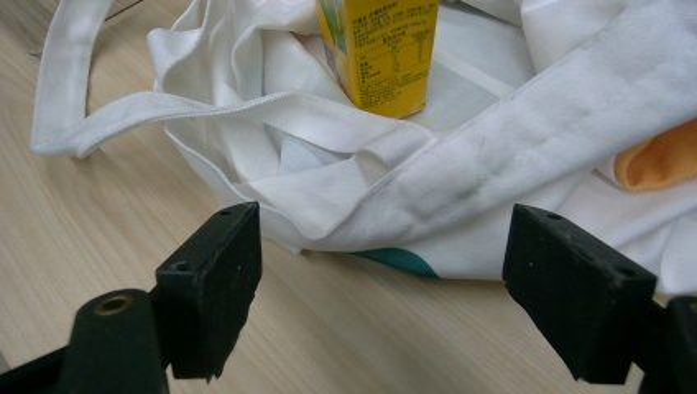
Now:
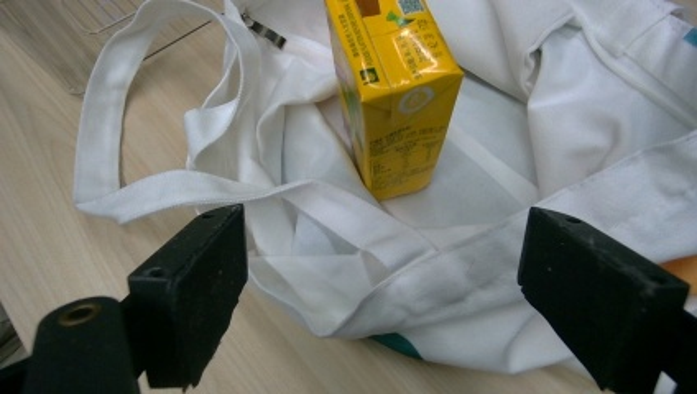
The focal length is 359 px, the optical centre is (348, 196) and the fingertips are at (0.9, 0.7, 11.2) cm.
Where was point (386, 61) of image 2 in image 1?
out of view
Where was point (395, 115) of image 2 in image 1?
out of view
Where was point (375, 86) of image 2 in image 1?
out of view
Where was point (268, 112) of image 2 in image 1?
[243, 36]
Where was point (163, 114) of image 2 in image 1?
[133, 67]
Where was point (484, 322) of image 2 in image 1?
[503, 219]
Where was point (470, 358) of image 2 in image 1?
[493, 265]
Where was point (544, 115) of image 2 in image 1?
[541, 15]
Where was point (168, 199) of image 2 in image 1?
[132, 117]
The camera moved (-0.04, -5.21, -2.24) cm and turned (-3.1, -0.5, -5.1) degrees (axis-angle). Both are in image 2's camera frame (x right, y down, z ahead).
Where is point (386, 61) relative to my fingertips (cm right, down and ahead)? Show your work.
Match in image 1: out of view, so can't triangulate
Depth by eye ≈ 13.5 cm
Right of the camera = (x - centre x) × depth / focal length = (386 - 348) × 13.5 / 359 = 1.4 cm
Down from the camera = (y - centre y) × depth / focal length = (61 - 196) × 13.5 / 359 = -5.1 cm
From the fingertips = (right, down, depth) - fingertips = (1.4, -5.1, 13.5) - (0.9, 0.7, 11.2) = (0.5, -5.8, 2.3) cm
Would closing now pinch that exact spot? no
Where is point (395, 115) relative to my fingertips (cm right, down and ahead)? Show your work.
Match in image 1: out of view, so can't triangulate
Depth by eye ≈ 14.6 cm
Right of the camera = (x - centre x) × depth / focal length = (395 - 348) × 14.6 / 359 = 1.9 cm
Down from the camera = (y - centre y) × depth / focal length = (115 - 196) × 14.6 / 359 = -3.3 cm
From the fingertips = (right, down, depth) - fingertips = (1.9, -3.3, 14.6) - (0.9, 0.7, 11.2) = (1.0, -4.0, 3.4) cm
Would closing now pinch that exact spot? no
